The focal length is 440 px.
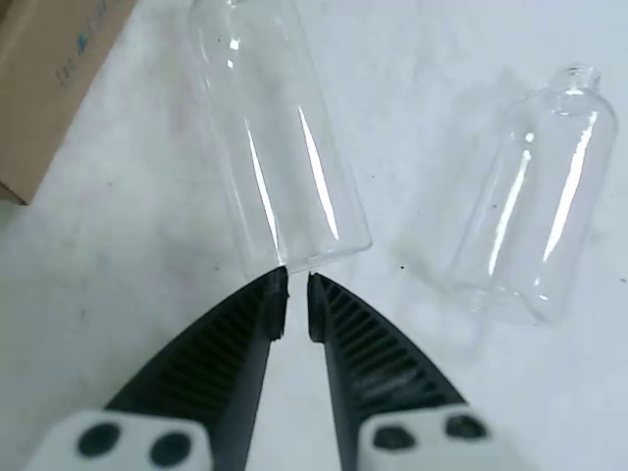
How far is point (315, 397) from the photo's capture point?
0.565ft

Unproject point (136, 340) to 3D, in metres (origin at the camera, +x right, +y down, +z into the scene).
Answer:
(-0.066, 0.037, 0.158)

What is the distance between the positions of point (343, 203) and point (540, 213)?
10.5 centimetres

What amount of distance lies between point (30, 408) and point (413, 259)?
0.501 feet

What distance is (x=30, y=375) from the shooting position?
0.14 metres

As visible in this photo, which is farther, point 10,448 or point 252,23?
point 252,23

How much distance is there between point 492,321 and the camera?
0.662 feet

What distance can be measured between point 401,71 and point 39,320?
187 mm

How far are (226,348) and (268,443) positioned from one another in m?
0.08

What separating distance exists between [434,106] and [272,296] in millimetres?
144

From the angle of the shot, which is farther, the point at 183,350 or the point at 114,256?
the point at 114,256

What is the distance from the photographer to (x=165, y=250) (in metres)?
0.17

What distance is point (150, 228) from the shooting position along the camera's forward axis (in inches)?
6.61

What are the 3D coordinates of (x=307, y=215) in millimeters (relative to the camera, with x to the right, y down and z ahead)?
(-6, -9, 187)

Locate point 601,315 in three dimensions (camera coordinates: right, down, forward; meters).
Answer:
(0.140, 0.040, 0.224)

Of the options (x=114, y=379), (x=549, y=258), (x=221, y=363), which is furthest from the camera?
(x=549, y=258)

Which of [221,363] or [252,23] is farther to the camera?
[252,23]

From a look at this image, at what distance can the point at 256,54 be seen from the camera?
0.20 metres

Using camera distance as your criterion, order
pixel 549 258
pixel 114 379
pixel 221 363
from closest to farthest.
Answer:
1. pixel 221 363
2. pixel 114 379
3. pixel 549 258

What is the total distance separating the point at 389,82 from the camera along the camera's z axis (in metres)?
0.22

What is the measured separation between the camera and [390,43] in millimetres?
220

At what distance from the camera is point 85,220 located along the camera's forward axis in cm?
16.1

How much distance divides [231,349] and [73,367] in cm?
7.9
